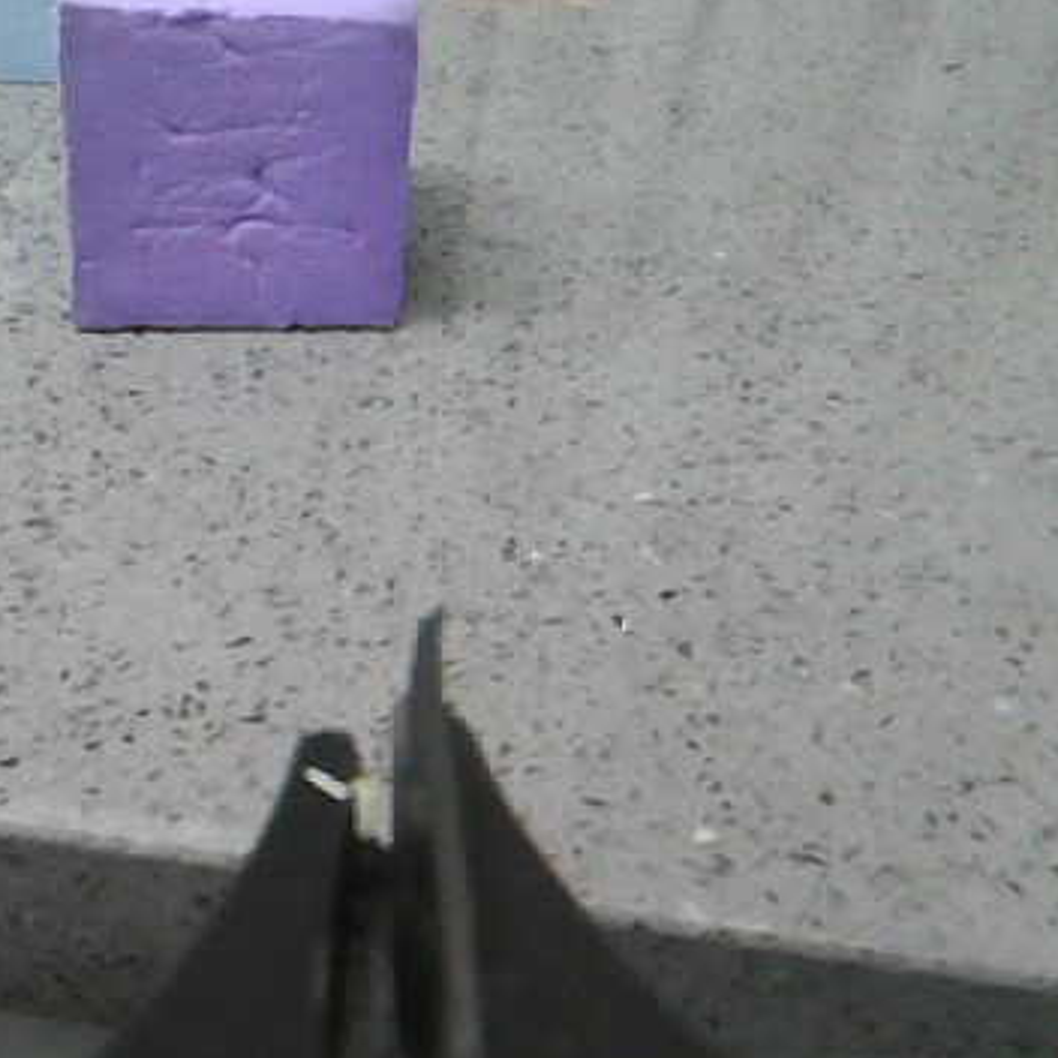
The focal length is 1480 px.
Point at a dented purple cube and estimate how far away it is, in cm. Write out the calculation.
Position in the image: (244, 115)
Edge pixels: (61, 111), (413, 111)
Apparent size = 413 - 61 = 352 px
True size ~ 5.8 cm
Depth = focal length * true size / apparent size = 1480 * 5.8 / 352 = 24.4 cm
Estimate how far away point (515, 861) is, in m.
0.091
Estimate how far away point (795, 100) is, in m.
0.371
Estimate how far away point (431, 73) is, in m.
0.373
